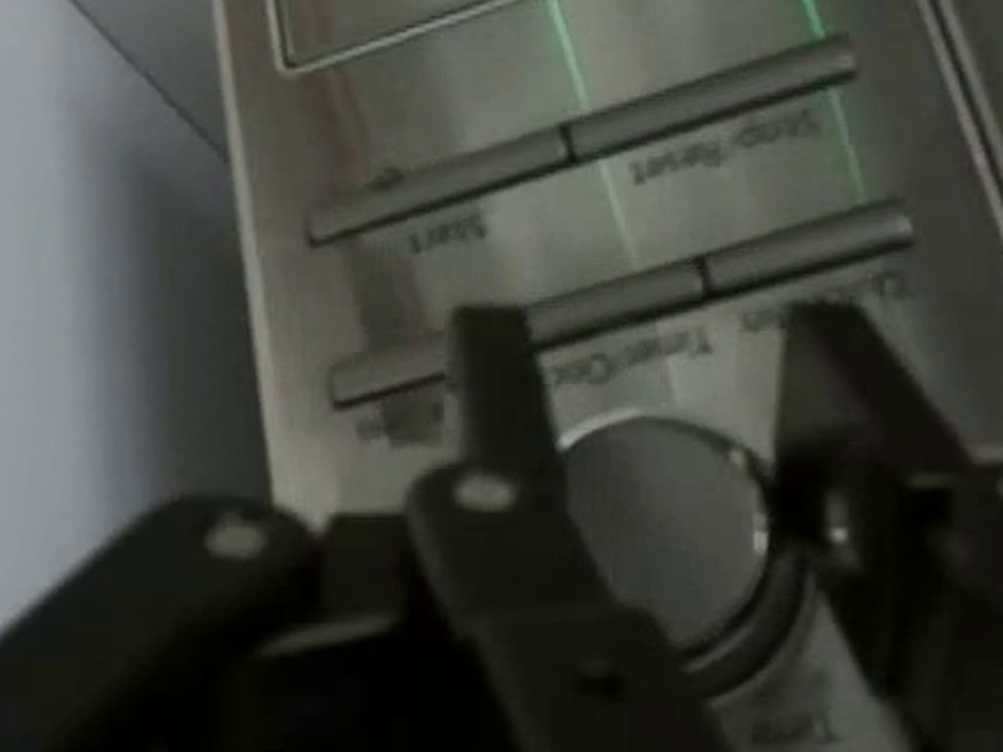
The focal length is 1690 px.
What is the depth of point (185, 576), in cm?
11.5
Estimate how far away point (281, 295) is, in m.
0.214
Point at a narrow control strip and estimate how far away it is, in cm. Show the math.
Location: (758, 83)
Edge pixels: (306, 226), (853, 55)
Span in pixels = sqrt((853 - 306)**2 + (226 - 55)**2) = 573 px
True span ~ 7.0 cm
Depth = focal length * true span / span in pixels = 1690 * 7.0 / 573 = 20.6 cm
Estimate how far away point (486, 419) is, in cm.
14.2
